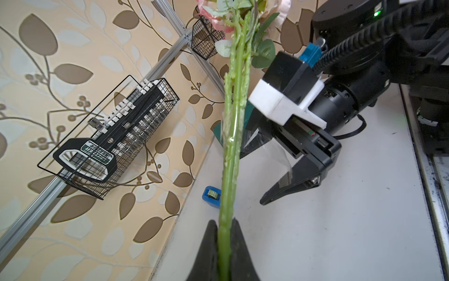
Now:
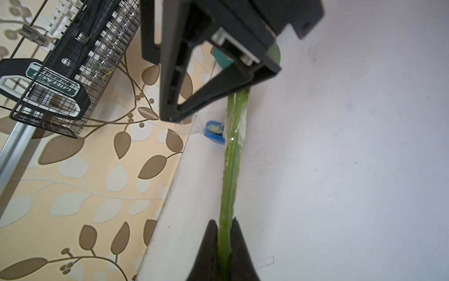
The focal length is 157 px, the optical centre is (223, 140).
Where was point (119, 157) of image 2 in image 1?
[121, 218]
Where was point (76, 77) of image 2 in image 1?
[113, 150]
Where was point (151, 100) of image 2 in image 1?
[159, 166]
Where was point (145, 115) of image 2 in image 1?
[151, 178]
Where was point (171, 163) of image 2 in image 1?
[167, 225]
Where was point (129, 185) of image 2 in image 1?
[122, 249]
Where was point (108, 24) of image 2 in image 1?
[145, 116]
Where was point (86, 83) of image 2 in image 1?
[118, 154]
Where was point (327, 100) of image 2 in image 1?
hidden
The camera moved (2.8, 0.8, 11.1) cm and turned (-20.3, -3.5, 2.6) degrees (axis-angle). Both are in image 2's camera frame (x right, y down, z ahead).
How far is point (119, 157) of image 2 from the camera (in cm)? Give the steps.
Match in image 1: (121, 218)
Lens distortion: small, but non-square pixels can throw off triangulation
Depth by eye ≈ 52.1 cm
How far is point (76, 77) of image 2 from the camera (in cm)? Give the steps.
Match in image 1: (113, 150)
Lens distortion: small
Without the rotation = (113, 150) rotated by (20.3, 3.5, -2.6) degrees = (123, 99)
Parallax in x = 123 - 76 = 47 px
Pixels from centre = 123 - 223 = -100 px
Depth = (focal length · move right - pixels from centre · move ahead) / parallax = (157 · 2.8 - (-100) · 11.1) / 47 = (439.6 - (-1110)) / 47 = 1549.6 / 47 = 33.0 cm
